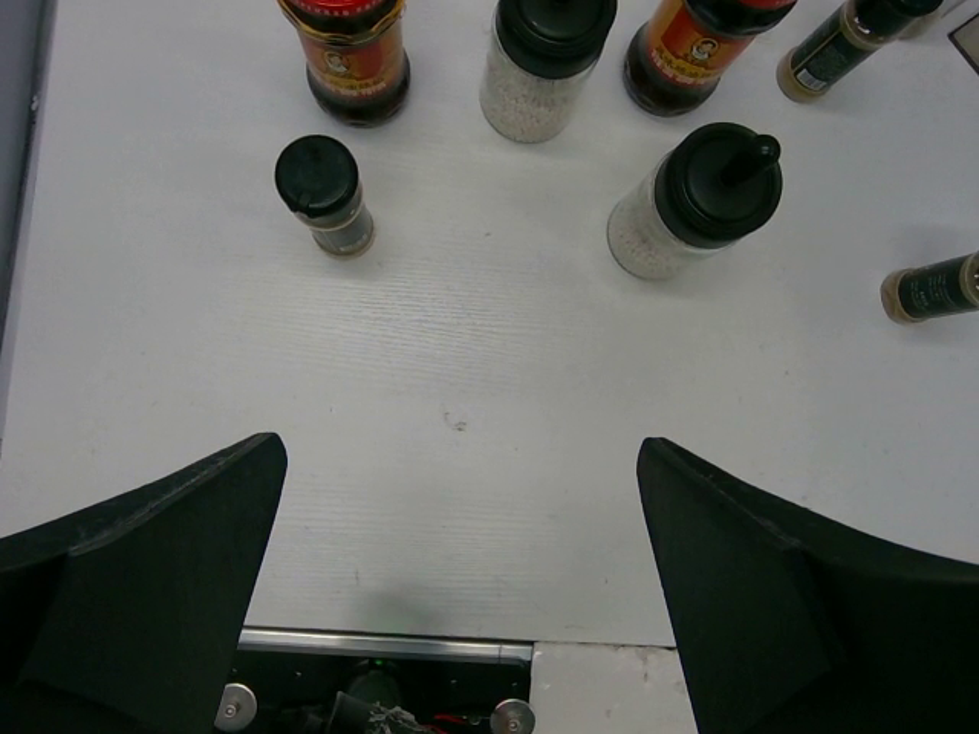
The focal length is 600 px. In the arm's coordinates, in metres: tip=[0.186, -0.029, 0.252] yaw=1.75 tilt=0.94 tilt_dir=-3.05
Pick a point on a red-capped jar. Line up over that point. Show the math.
Red-capped jar: pixel (344, 52)
Where the gripper would land: (435, 422)
Error right in the picture ≈ -0.050 m
Error up in the picture ≈ 0.191 m
Picture right, in the arm's axes = (cos(yaw), sin(yaw)) = (cos(1.75), sin(1.75)) = (-0.178, 0.984)
Picture up, in the arm's axes = (-sin(yaw), cos(yaw)) = (-0.984, -0.178)
Move = error right × picture right + error up × picture up = -0.050 × (-0.178, 0.984) + 0.191 × (-0.984, -0.178) = (-0.179, -0.083) m
Target = tip + move = (0.186, -0.029) + (-0.179, -0.083) = (0.007, -0.112) m
Distance to move = √((-0.179)² + (-0.083)²) = 0.197 m
Lined up already (within 0.02 m)? 0.197 ≥ 0.02, so no
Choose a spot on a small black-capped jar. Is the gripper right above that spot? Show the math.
Small black-capped jar: pixel (325, 190)
Where the gripper would land: (435, 422)
Error right in the picture ≈ -0.057 m
Error up in the picture ≈ 0.114 m
Picture right, in the arm's axes = (cos(yaw), sin(yaw)) = (cos(1.75), sin(1.75)) = (-0.178, 0.984)
Picture up, in the arm's axes = (-sin(yaw), cos(yaw)) = (-0.984, -0.178)
Move = error right × picture right + error up × picture up = -0.057 × (-0.178, 0.984) + 0.114 × (-0.984, -0.178) = (-0.102, -0.076) m
Target = tip + move = (0.186, -0.029) + (-0.102, -0.076) = (0.084, -0.105) m
Distance to move = √((-0.102)² + (-0.076)²) = 0.127 m
Lined up (within 0.02 m)? 0.127 ≥ 0.02, so no
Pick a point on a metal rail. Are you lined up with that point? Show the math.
Metal rail: pixel (384, 650)
Where the gripper would land: (435, 422)
Error right in the picture ≈ -0.033 m
Error up in the picture ≈ -0.147 m
Picture right, in the arm's axes = (cos(yaw), sin(yaw)) = (cos(1.75), sin(1.75)) = (-0.178, 0.984)
Picture up, in the arm's axes = (-sin(yaw), cos(yaw)) = (-0.984, -0.178)
Move = error right × picture right + error up × picture up = -0.033 × (-0.178, 0.984) + (-0.147) × (-0.984, -0.178) = (0.151, -0.006) m
Target = tip + move = (0.186, -0.029) + (0.151, -0.006) = (0.337, -0.035) m
Distance to move = √(0.151² + (-0.006)²) = 0.151 m
Lined up (within 0.02 m)? 0.151 ≥ 0.02, so no
